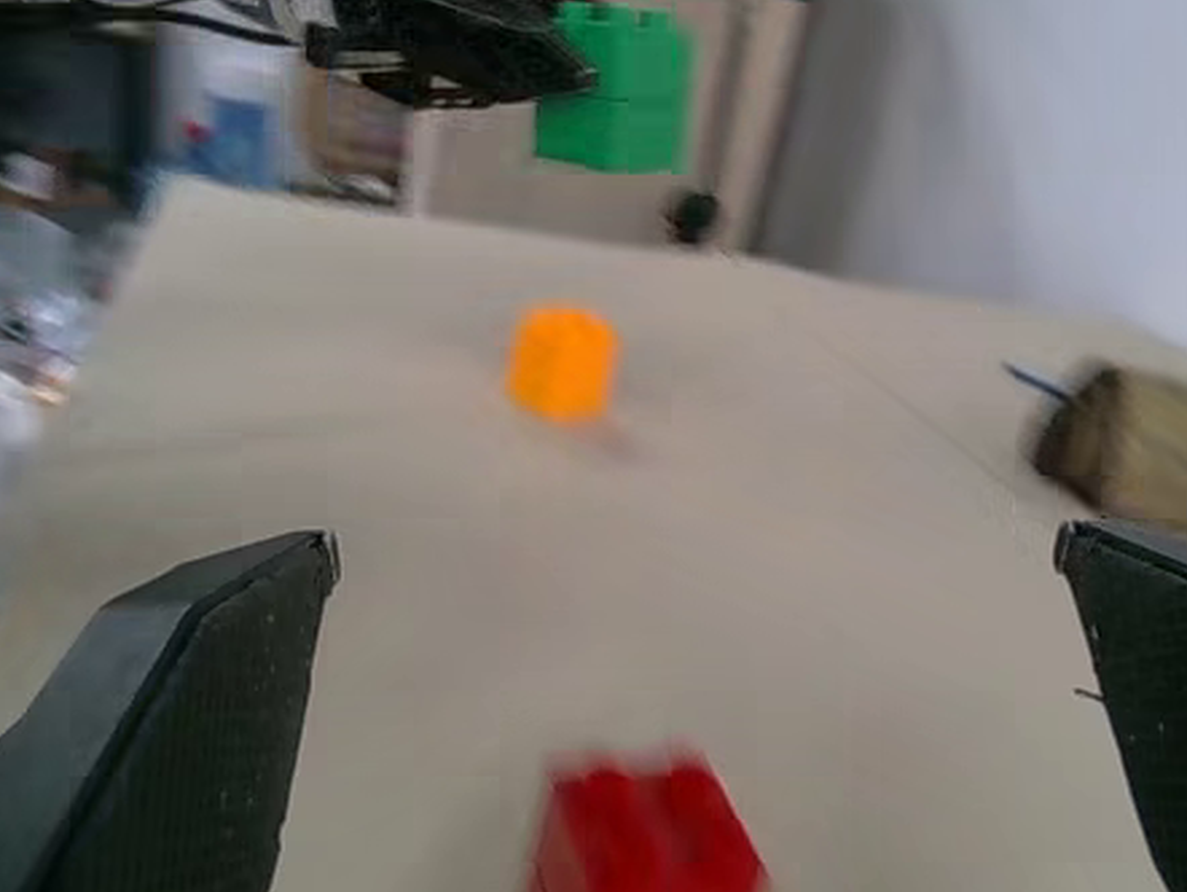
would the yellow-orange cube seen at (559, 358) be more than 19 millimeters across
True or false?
true
